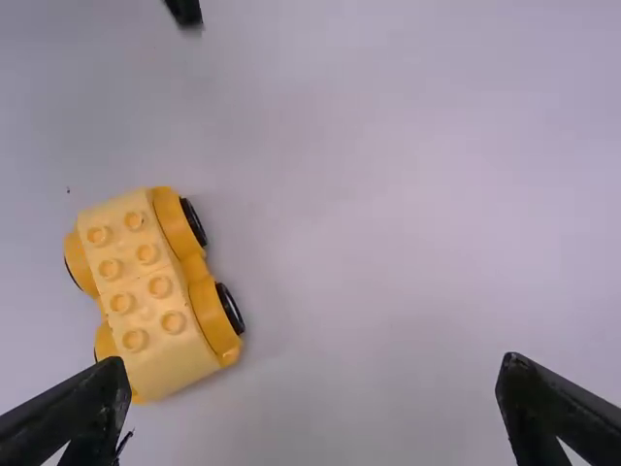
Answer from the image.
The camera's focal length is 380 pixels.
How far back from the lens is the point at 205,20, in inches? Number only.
9.7

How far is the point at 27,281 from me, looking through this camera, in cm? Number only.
19.5

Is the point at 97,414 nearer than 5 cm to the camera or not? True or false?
False.

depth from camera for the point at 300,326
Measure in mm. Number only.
193

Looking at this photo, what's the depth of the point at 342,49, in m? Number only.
0.245

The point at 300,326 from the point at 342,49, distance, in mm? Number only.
177

